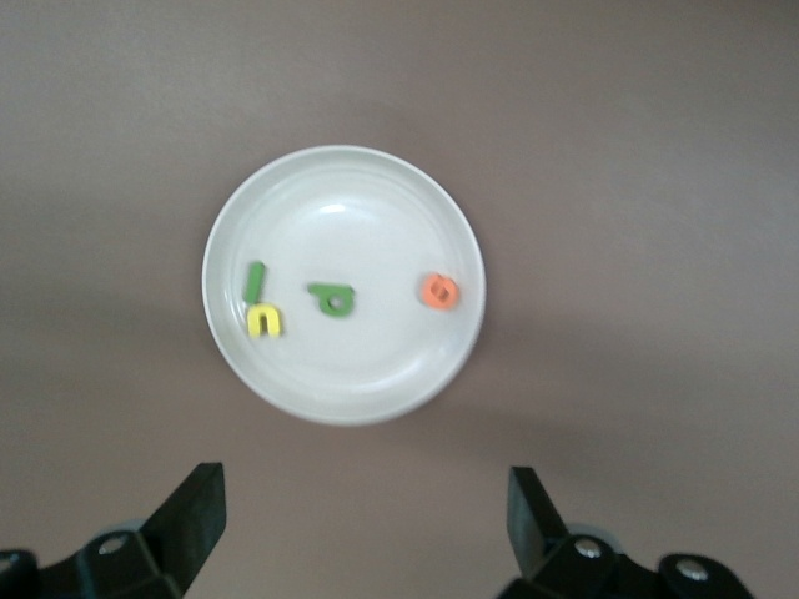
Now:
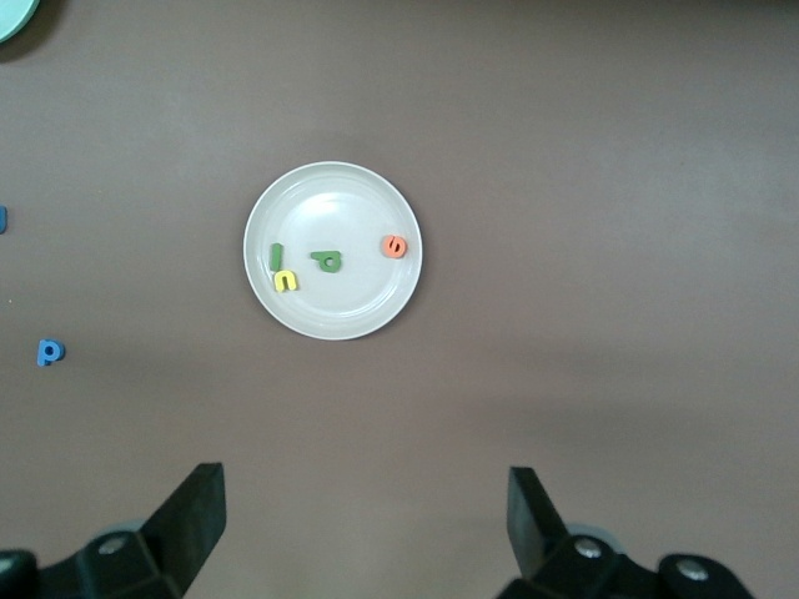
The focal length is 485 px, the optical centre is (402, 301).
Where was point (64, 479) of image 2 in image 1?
out of view
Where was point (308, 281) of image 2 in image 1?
[300, 326]
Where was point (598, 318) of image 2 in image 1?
[722, 435]
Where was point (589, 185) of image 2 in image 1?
[750, 238]
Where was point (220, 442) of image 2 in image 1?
hidden
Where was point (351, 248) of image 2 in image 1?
[372, 285]
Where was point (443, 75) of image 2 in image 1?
[556, 33]
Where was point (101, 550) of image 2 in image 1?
on the gripper
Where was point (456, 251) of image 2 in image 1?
[530, 309]
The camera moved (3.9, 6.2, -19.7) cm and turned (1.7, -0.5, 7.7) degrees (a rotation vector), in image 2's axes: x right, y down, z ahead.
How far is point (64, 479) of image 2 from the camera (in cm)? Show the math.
In image 1: out of view, so can't triangulate
Depth ≈ 60.8 cm
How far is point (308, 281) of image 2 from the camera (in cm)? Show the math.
In image 1: (300, 326)
Lens distortion: small
Corrected for the turn = (300, 326) rotated by (-1.7, 0.5, -7.7) degrees = (309, 354)
Parallax in y = 354 - 281 = 73 px
Pixels from centre = 354 - 301 = 53 px
Depth = (focal length · move down - pixels from centre · move ahead) / parallax = (485 · 6.2 - 53 · (-19.7)) / 73 = (3007 - (-1044.1)) / 73 = 4051.1 / 73 = 55.5 cm
